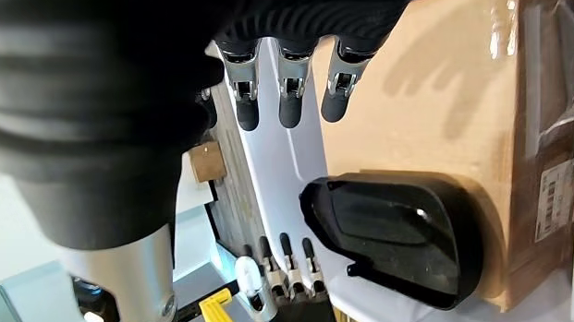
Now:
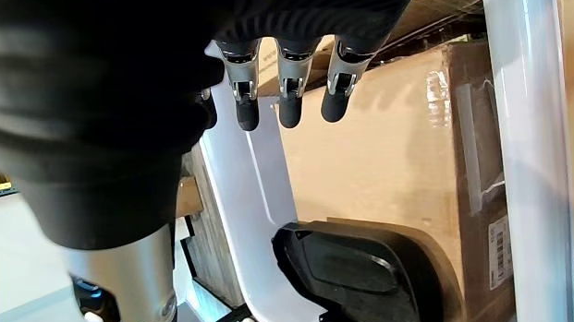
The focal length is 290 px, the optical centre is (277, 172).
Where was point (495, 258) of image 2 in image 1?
[544, 209]
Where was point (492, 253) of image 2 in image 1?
[541, 203]
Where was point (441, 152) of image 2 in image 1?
[500, 87]
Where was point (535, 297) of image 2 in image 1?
out of view
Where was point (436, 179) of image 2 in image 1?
[491, 118]
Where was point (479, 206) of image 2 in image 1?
[535, 149]
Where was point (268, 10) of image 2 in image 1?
on the gripper
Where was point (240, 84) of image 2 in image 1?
on the gripper
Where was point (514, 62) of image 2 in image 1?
out of view
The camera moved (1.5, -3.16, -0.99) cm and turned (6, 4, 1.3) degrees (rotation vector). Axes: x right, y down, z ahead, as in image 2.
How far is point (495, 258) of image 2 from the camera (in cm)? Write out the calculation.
Same point in image 1: (544, 209)
Lens distortion: small
Corrected for the turn = (544, 209) rotated by (-6, -4, -1.3) degrees = (514, 232)
Disparity in y = 232 - 258 = -26 px
Pixels from centre = 232 - 172 = 60 px
Depth = (focal length · move down - pixels from centre · move ahead) / disparity = (290 · (-3.16) - 60 · (-0.99)) / (-26) = (-916.4 - (-59.4)) / (-26) = -857 / (-26) = 33.0 cm
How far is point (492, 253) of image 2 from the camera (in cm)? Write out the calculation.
Same point in image 1: (541, 203)
Lens distortion: small
Corrected for the turn = (541, 203) rotated by (-6, -4, -1.3) degrees = (511, 226)
Disparity in y = 226 - 253 = -27 px
Pixels from centre = 226 - 172 = 54 px
Depth = (focal length · move down - pixels from centre · move ahead) / disparity = (290 · (-3.16) - 54 · (-0.99)) / (-27) = (-916.4 - (-53.46)) / (-27) = -862.94 / (-27) = 32.0 cm
